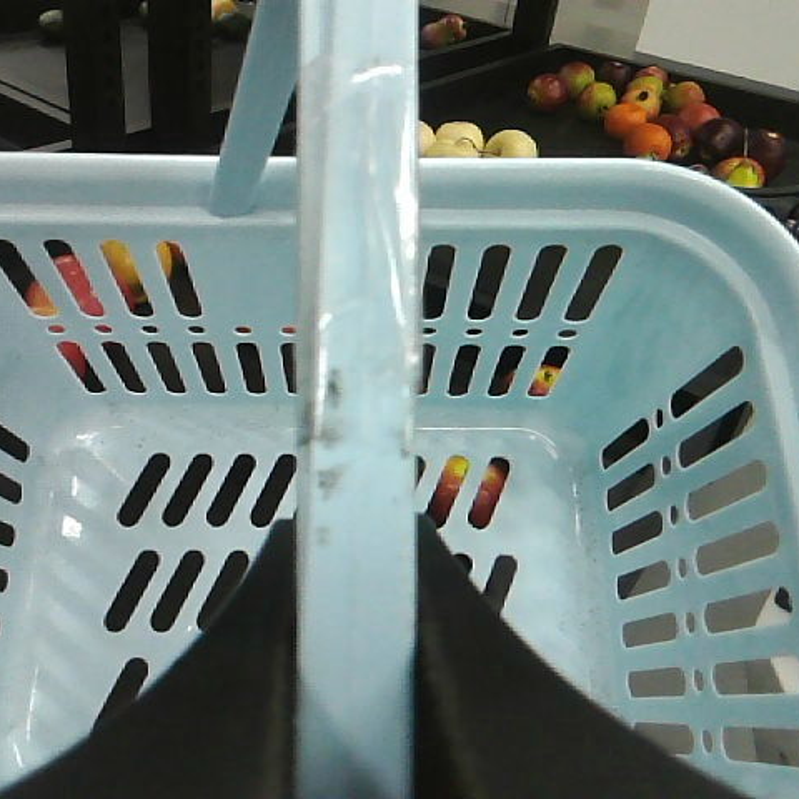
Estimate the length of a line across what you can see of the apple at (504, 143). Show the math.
Physical span ~ 7.1 cm
Edge pixels: (486, 143), (535, 143)
Span in pixels = 535 - 486 = 49 px
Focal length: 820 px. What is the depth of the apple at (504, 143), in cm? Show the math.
Depth = focal length * physical span / span in pixels = 820 * 7.1 / 49 = 118.8 cm
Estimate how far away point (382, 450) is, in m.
0.091
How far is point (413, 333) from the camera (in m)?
0.098
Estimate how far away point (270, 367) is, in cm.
31.7
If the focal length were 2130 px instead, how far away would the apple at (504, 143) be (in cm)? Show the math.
Depth = focal length * physical span / span in pixels = 2130 * 7.1 / 49 = 308.6 cm
